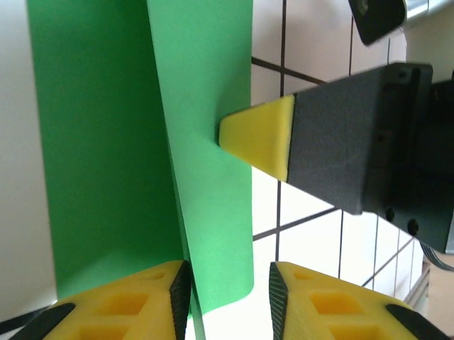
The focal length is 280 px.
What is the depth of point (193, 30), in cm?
12.1
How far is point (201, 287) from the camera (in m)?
0.136
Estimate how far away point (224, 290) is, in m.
0.143
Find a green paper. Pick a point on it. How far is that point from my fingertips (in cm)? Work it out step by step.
Where the fingertips would meet: at (229, 273), depth ≈ 9.4 cm
Green paper: at (112, 205), depth ≈ 10.4 cm
Ahead = object depth - fingertip depth = 10.4 - 9.4 = 1.0 cm
Right of the fingertips ≈ -4.4 cm
Down from the fingertips ≈ -2.2 cm
Distance = √(ahead² + right² + down²) = √(1.0² + (-4.4)² + (-2.2)²) = 5.0 cm
